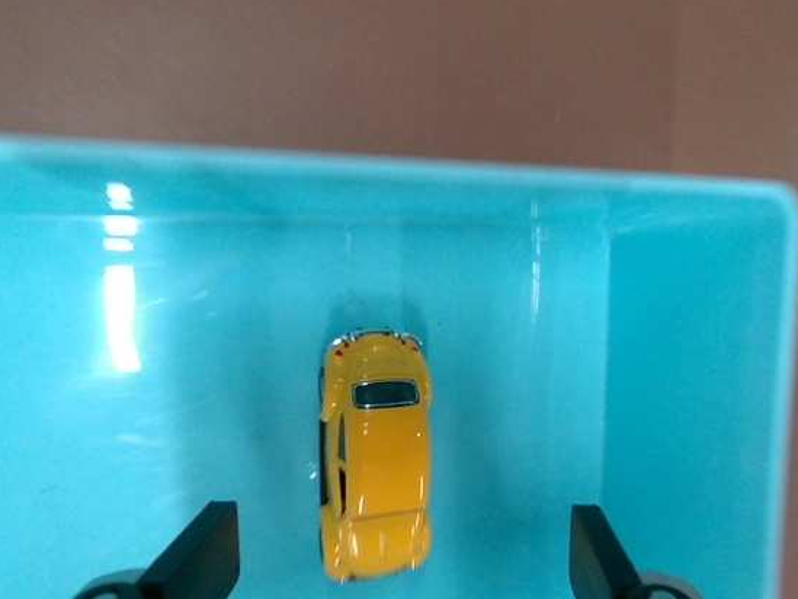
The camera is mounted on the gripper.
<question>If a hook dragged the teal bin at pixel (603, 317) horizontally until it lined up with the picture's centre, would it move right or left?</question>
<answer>left</answer>
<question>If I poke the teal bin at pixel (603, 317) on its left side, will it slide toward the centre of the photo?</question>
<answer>no</answer>
